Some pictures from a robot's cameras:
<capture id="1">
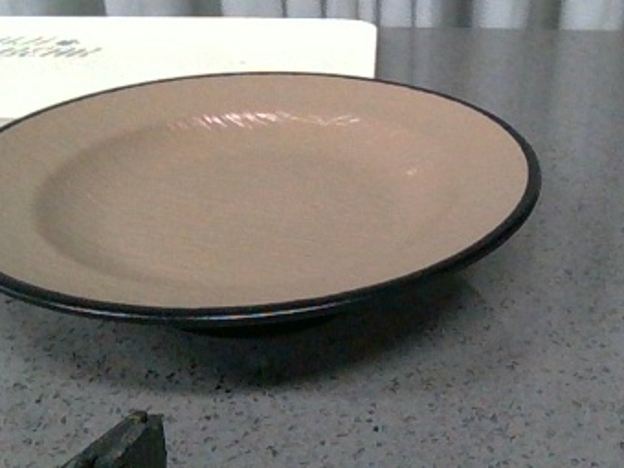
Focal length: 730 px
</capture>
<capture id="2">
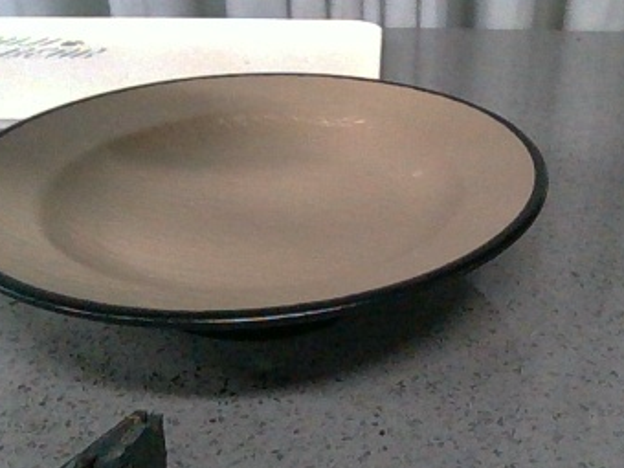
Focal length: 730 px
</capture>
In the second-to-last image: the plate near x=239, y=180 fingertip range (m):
0.250
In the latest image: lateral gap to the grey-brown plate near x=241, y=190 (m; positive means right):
-0.073
